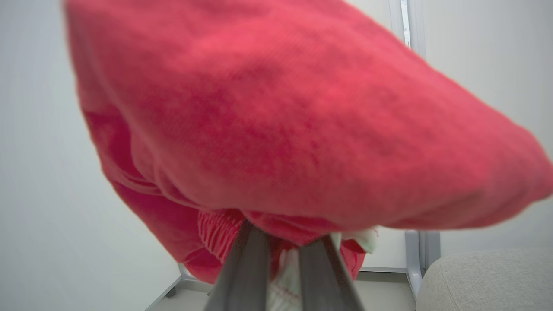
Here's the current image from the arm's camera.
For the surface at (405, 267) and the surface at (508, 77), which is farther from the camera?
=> Probably the surface at (405, 267).
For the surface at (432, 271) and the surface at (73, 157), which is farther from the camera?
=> Probably the surface at (73, 157).
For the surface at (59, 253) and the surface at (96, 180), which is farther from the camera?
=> Probably the surface at (96, 180).
